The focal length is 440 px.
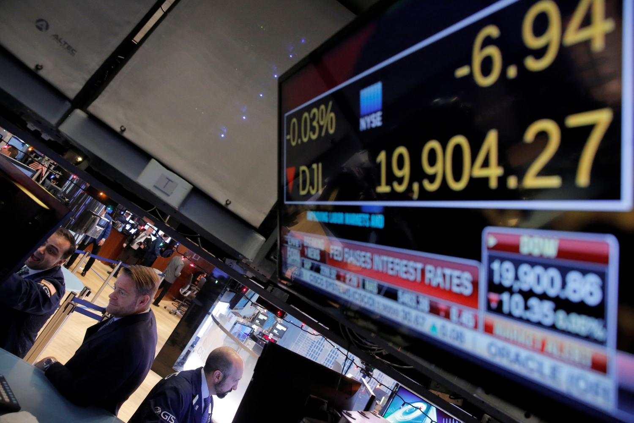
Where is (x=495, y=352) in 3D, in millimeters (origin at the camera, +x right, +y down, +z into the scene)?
(422, 333, 1039)

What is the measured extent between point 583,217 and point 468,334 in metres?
0.42

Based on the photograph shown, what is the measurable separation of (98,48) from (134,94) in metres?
0.34

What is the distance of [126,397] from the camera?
118 inches

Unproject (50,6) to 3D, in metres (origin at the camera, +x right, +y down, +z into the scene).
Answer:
(-1.54, -1.18, 2.54)

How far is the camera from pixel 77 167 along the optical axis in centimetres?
285

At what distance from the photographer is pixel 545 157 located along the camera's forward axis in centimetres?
92

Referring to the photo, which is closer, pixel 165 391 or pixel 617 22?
pixel 617 22

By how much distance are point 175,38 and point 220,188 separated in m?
0.96

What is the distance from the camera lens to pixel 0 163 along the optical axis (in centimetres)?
259

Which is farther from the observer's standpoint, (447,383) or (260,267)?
(260,267)

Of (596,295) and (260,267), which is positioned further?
(260,267)

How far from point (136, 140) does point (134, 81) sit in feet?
1.17

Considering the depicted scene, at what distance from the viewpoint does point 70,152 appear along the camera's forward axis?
2.89 meters

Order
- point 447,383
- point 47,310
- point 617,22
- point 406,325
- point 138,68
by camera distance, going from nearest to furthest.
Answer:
1. point 617,22
2. point 406,325
3. point 447,383
4. point 138,68
5. point 47,310

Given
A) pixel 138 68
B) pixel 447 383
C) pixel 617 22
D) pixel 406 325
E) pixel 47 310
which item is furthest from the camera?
pixel 47 310

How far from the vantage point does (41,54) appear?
2555mm

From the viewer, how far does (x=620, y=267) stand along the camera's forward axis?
0.78 metres

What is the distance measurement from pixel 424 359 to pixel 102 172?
248 centimetres

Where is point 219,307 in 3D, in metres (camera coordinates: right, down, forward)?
(-2.01, 1.98, 9.02)

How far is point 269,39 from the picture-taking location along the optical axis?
2713mm

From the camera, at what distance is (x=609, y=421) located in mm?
814

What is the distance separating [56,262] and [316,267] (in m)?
2.84
